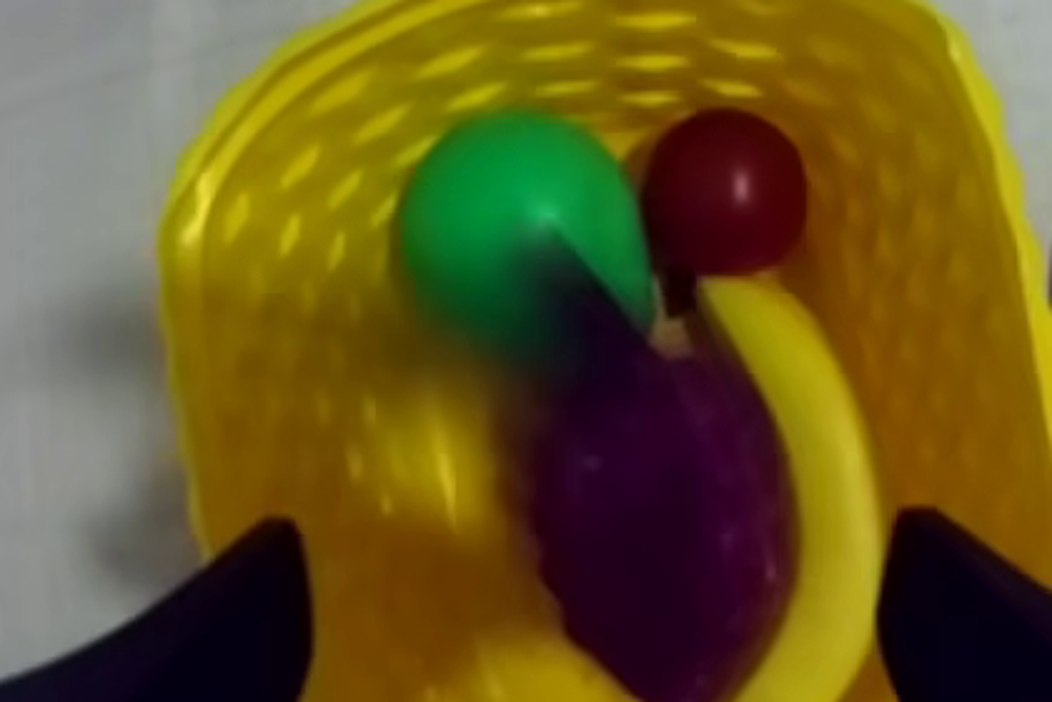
Side to side, the width of the small red fruit at pixel (x=725, y=189) is about 4.6 cm.
Of the two, the small red fruit at pixel (x=725, y=189) and the yellow basket at pixel (x=364, y=51), the farther is the small red fruit.
Looking through the camera, the banana at pixel (x=817, y=440) is about 25.8 cm away.
As the crow flies, the green pear at pixel (x=497, y=239) to the small red fruit at pixel (x=725, y=189) is 6.3 cm.
